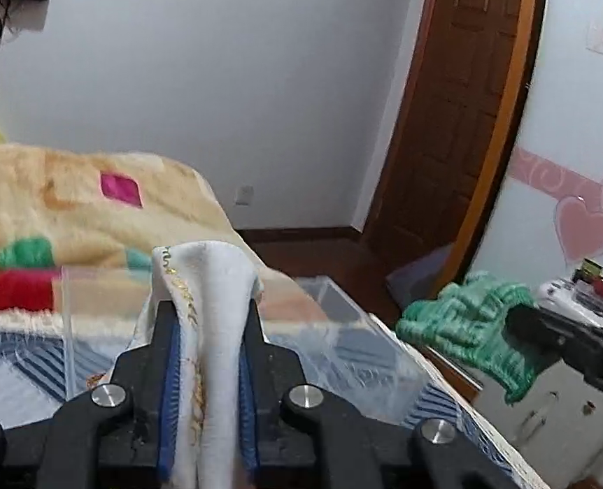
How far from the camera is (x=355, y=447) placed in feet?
0.236

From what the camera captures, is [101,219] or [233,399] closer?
[233,399]

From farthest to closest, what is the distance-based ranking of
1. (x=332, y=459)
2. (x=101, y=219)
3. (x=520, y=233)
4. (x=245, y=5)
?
(x=245, y=5) → (x=520, y=233) → (x=101, y=219) → (x=332, y=459)

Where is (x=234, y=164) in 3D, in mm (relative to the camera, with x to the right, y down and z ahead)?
(-300, -363, 1913)

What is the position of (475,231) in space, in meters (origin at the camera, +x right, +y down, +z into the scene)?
(0.597, -0.033, 1.384)

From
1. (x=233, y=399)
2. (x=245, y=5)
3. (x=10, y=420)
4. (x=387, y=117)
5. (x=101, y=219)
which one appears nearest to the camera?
(x=233, y=399)

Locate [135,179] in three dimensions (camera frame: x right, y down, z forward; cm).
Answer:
(-33.8, -13.3, 82.7)

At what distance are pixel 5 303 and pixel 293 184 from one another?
72.81 inches

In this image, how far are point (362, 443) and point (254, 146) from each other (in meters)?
1.938

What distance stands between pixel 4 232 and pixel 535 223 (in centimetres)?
141.1

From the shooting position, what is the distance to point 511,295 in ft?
0.828

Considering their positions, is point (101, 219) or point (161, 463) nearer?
point (161, 463)

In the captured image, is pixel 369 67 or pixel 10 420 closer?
pixel 10 420

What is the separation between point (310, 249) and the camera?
2.340 metres

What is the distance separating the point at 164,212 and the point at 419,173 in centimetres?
174.8

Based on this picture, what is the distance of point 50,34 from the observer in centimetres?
115.0

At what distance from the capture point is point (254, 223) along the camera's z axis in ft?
7.094

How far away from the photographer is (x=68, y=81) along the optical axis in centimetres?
127.4

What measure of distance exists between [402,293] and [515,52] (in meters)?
1.148

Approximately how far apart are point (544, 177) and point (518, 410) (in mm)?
730

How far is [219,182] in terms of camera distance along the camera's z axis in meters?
1.909

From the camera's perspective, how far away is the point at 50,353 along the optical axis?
300 mm

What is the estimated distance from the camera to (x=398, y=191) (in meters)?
2.372
